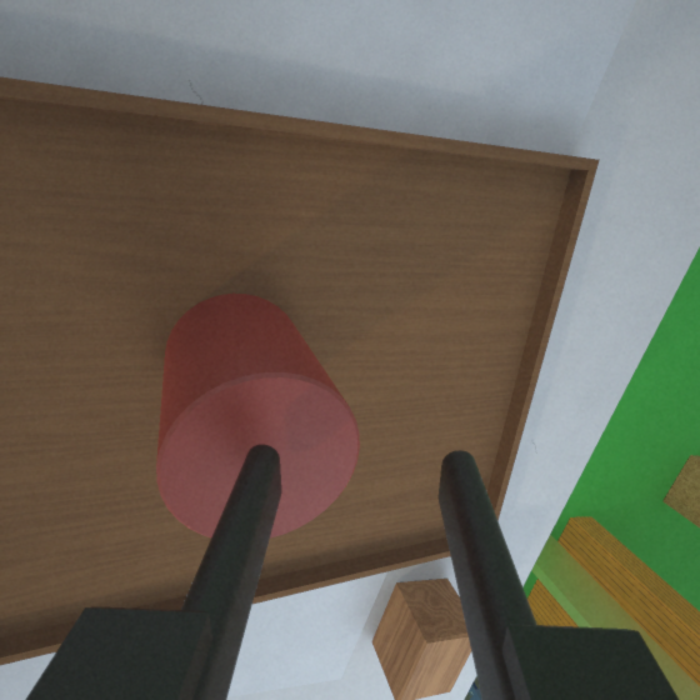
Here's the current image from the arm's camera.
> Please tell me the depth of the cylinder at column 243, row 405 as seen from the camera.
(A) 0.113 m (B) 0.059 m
(A)
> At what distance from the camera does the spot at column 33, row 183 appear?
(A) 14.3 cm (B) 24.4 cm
(A)
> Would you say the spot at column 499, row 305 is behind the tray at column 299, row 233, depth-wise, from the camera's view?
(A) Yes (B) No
(A)
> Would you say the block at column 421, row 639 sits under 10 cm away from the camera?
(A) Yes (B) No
(B)
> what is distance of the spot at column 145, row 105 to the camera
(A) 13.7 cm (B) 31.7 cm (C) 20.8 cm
(A)
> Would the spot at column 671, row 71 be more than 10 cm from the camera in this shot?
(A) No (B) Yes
(B)
